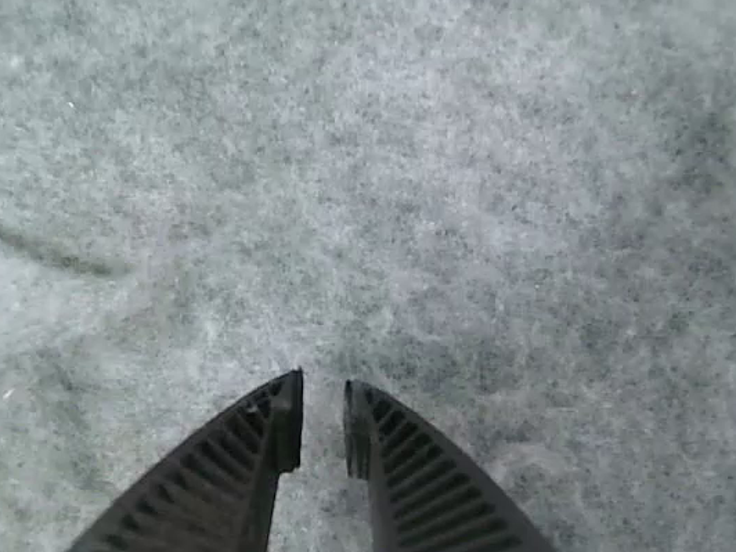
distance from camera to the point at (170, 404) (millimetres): 147
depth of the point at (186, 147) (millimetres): 157
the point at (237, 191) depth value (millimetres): 155
